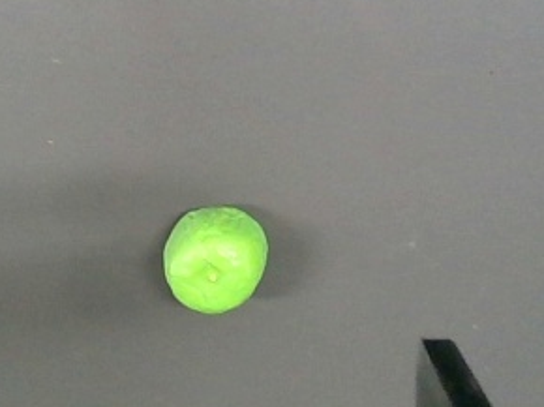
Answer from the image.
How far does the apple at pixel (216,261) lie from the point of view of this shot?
50.3 centimeters
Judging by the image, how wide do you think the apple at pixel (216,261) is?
7.5 centimeters
